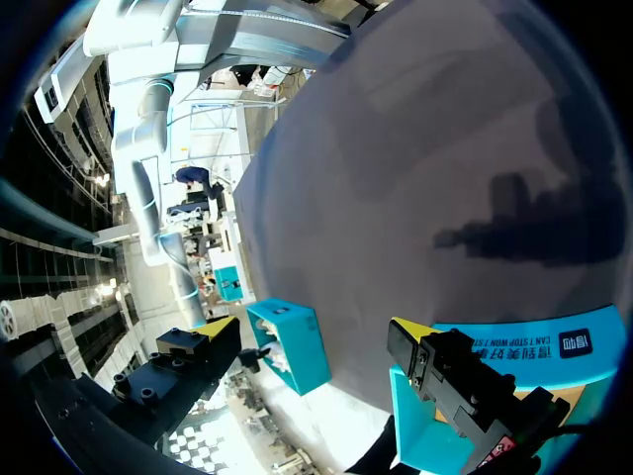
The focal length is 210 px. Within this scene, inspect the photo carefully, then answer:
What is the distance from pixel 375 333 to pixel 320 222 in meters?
0.309

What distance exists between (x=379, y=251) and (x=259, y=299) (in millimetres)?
898

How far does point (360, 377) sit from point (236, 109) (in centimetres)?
375.6

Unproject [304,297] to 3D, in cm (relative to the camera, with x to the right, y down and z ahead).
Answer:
(-3.6, 18.6, 69.0)

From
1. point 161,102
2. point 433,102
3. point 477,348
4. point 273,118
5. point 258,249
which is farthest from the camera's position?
point 273,118

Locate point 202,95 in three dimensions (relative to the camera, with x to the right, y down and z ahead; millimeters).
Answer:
(-1836, -2395, 2419)

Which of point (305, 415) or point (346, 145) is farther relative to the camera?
point (305, 415)

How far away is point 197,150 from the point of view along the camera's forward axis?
3522mm

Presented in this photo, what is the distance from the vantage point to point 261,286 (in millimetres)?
1042

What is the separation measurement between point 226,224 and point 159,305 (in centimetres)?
640.9

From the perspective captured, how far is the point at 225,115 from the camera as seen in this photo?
290.3cm

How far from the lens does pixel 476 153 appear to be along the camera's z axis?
21.0cm

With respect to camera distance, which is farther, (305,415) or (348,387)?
(305,415)

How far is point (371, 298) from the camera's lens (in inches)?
17.27

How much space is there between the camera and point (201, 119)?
273.8 cm

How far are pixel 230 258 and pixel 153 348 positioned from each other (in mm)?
7112

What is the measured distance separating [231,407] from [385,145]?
10.975m

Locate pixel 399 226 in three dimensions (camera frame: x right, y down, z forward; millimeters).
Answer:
(150, -29, 352)

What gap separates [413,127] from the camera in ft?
0.921

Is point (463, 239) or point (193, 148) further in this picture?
point (193, 148)

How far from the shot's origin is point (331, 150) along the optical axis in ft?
1.486

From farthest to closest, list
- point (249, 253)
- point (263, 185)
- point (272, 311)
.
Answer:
point (249, 253) > point (263, 185) > point (272, 311)

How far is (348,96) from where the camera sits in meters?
0.371
